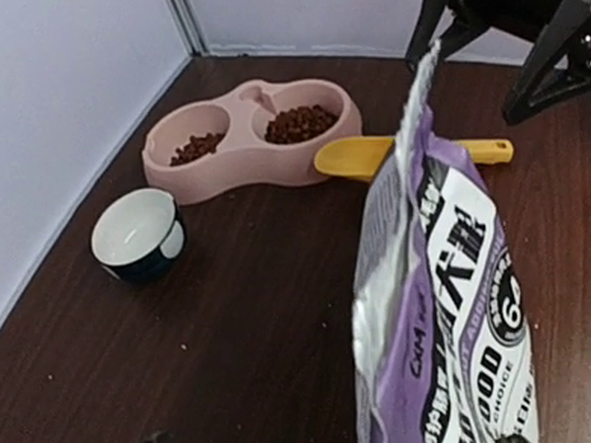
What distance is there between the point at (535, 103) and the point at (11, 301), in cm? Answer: 67.8 cm
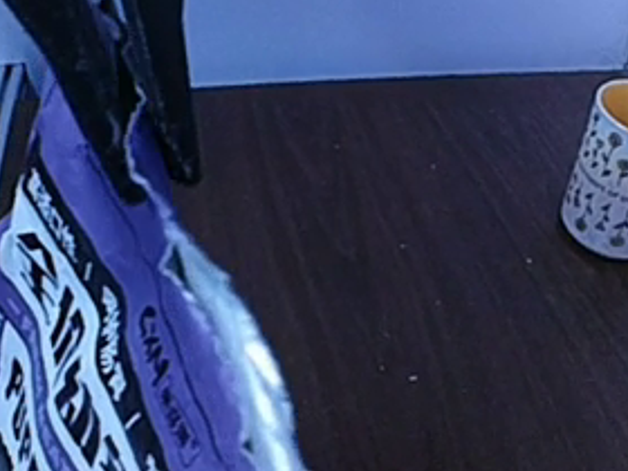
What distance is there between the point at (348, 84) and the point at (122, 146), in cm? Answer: 64.0 cm
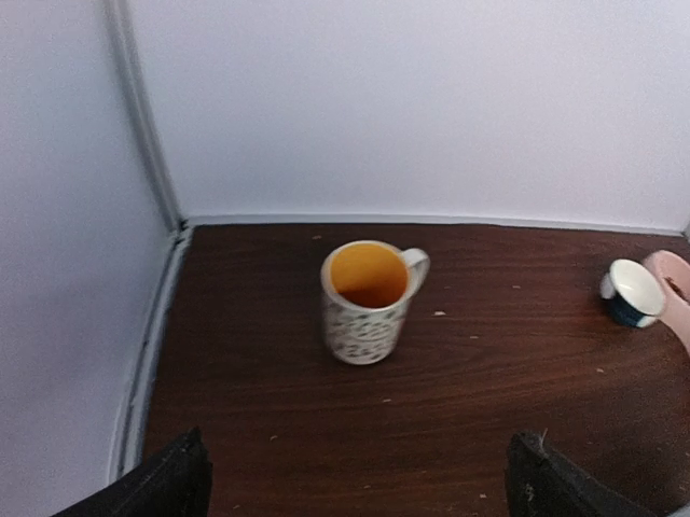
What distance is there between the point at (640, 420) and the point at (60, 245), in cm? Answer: 73.9 cm
